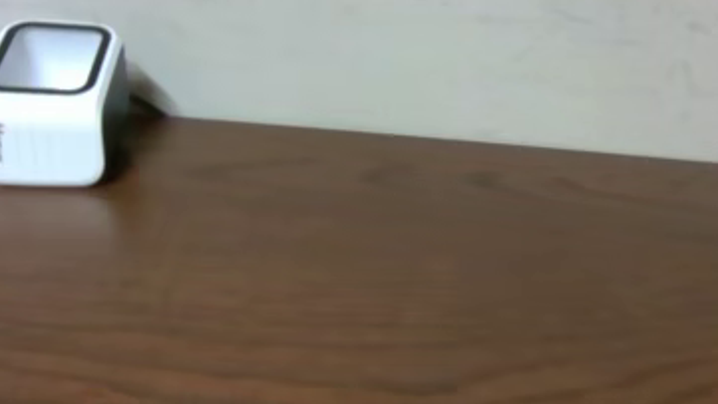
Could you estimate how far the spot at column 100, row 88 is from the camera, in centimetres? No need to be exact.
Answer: 47 centimetres
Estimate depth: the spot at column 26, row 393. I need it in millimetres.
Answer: 312 millimetres
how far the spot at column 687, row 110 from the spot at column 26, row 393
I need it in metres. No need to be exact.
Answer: 0.53 metres
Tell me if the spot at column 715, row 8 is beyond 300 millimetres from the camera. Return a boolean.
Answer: true
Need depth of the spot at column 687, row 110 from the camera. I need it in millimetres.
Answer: 551 millimetres
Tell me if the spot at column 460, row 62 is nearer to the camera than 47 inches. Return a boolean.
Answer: true
